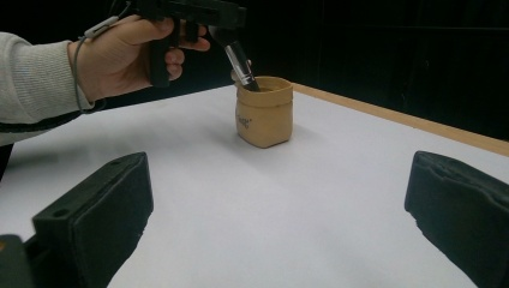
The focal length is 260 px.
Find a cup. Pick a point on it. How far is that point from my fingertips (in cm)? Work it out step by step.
Where the fingertips would meet: at (274, 159), depth ≈ 11.2 cm
Cup: at (264, 108), depth ≈ 32.2 cm
Forward = object depth − fingertip depth = 32.2 − 11.2 = 21.0 cm
Right of the fingertips ≈ 0.4 cm
Down from the fingertips ≈ -5.0 cm
Distance = √(forward² + right² + down²) = √(21.0² + 0.4² + (-5.0)²) = 21.6 cm
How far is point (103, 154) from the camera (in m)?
0.345
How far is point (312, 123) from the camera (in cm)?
41.7
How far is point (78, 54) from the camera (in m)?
0.284
